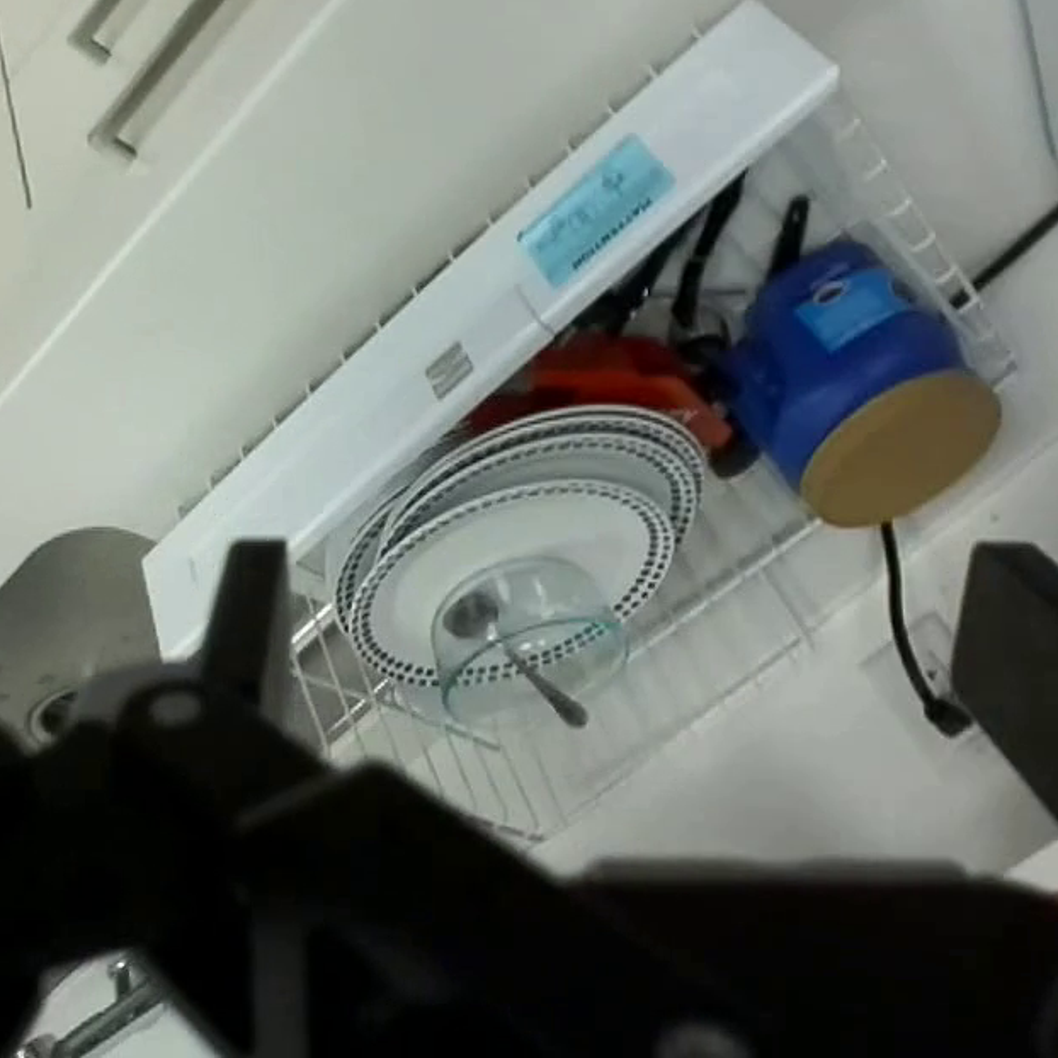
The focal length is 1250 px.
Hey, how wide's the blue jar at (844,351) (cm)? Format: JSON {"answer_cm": 20.3}
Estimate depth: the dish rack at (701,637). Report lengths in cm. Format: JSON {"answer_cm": 110.7}
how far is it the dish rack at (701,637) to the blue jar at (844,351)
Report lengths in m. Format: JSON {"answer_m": 0.333}
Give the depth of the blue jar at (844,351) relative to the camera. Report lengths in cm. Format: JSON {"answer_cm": 87.5}
